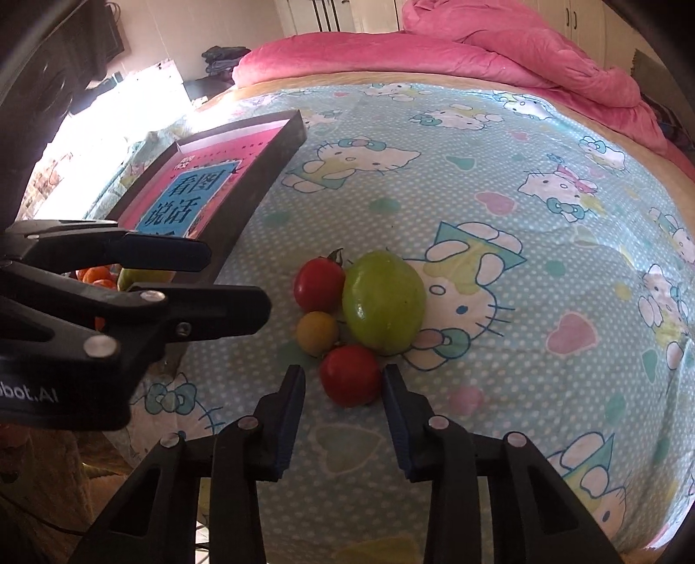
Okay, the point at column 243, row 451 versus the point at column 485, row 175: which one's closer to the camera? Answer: The point at column 243, row 451.
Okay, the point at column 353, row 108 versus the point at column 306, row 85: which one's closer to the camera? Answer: The point at column 353, row 108.
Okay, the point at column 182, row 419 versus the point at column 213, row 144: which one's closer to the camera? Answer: The point at column 182, row 419.
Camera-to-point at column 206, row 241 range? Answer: Around 162 mm.
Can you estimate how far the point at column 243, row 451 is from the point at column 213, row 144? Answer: Around 390 mm.
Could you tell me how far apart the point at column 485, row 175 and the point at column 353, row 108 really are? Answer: Around 236 mm.
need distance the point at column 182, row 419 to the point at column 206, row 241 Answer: Around 117 mm.
